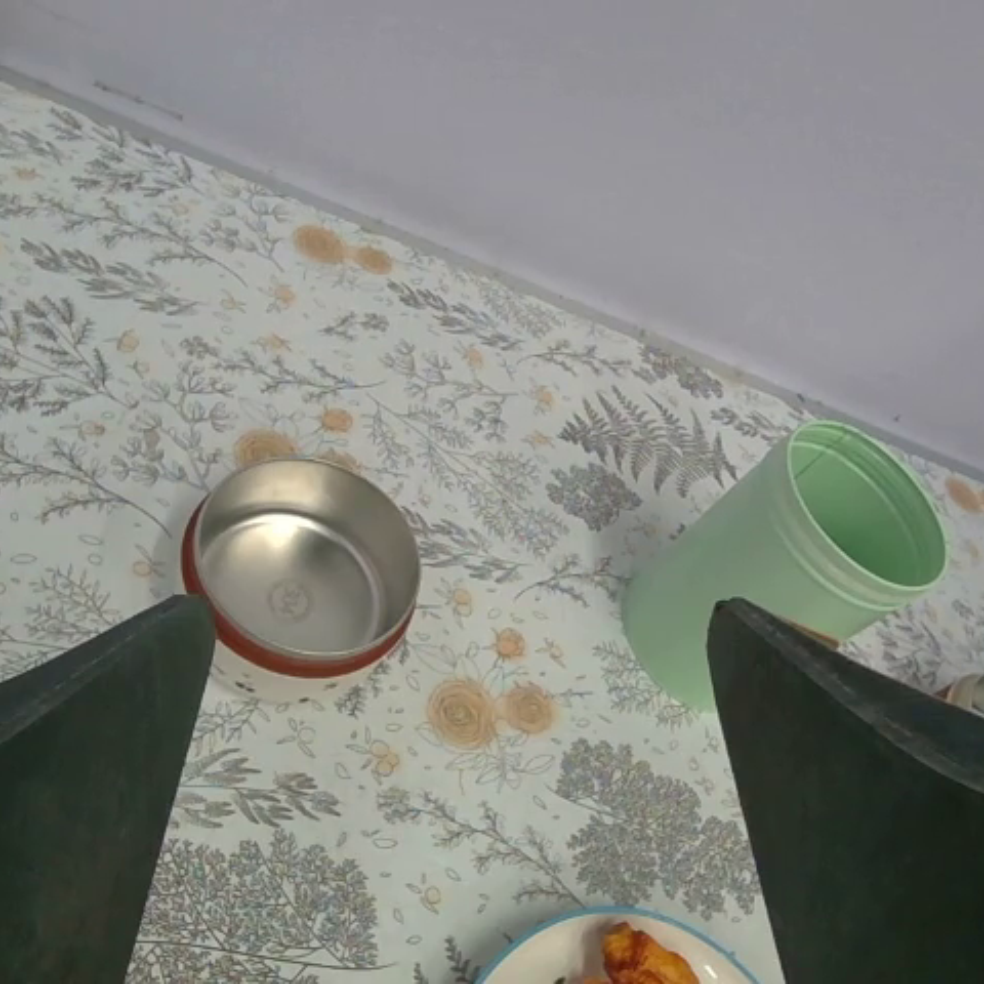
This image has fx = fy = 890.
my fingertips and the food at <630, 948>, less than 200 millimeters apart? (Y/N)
N.
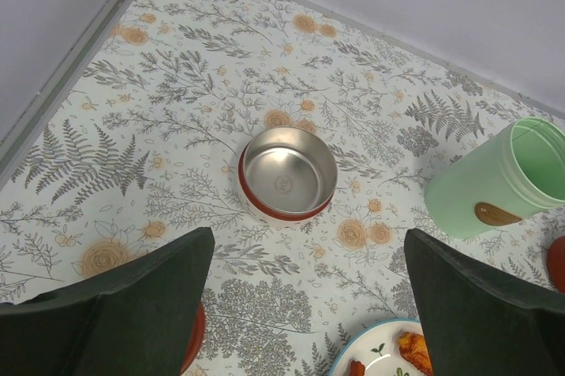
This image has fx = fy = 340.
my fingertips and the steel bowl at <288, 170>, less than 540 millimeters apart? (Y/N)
Y.
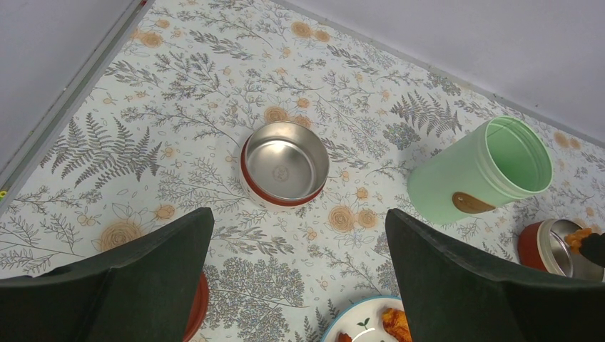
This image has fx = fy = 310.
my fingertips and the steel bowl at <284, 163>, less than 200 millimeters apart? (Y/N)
N.
